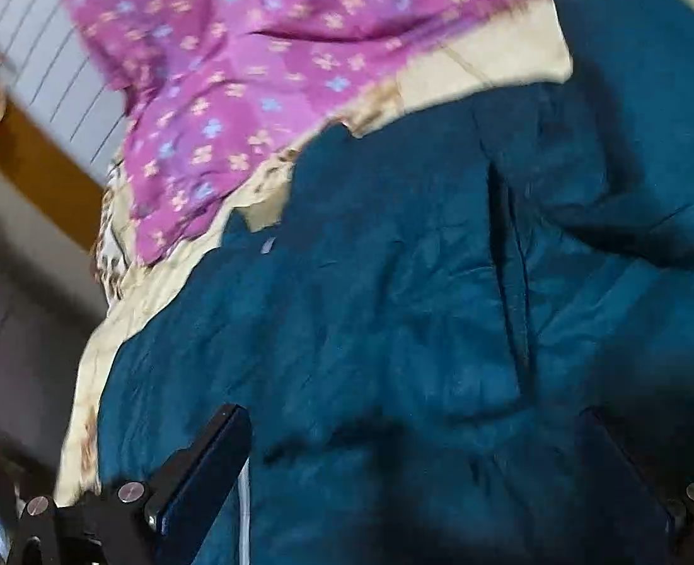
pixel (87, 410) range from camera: 24.8 inches
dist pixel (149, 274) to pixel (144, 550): 33.8 inches
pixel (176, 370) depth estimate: 13.2 inches
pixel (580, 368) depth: 5.1 inches
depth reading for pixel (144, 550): 2.0 inches
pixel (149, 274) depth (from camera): 31.5 inches
